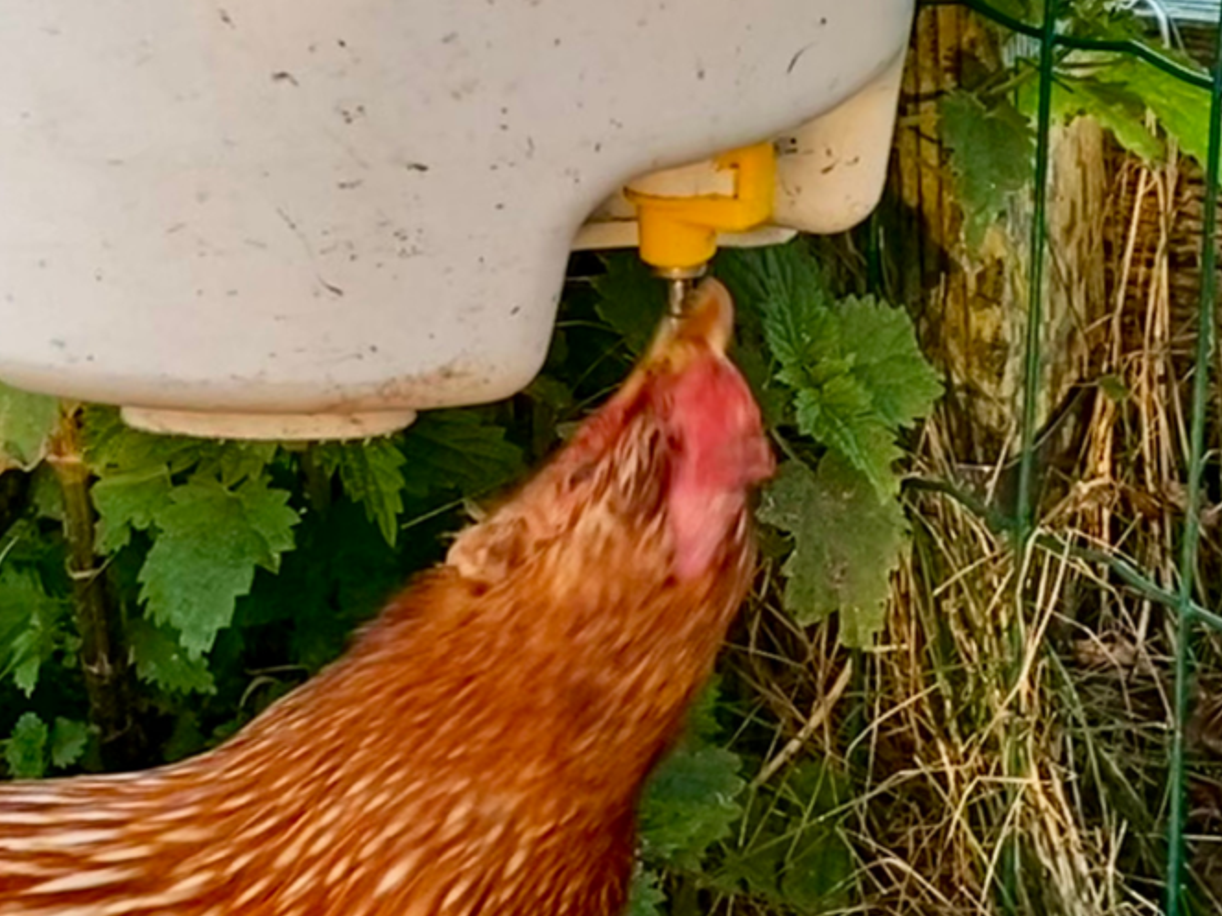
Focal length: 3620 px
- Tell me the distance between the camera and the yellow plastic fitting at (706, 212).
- ~1.1 meters
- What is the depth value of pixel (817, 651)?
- ~1.5 meters
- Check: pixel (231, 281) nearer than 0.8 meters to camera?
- No
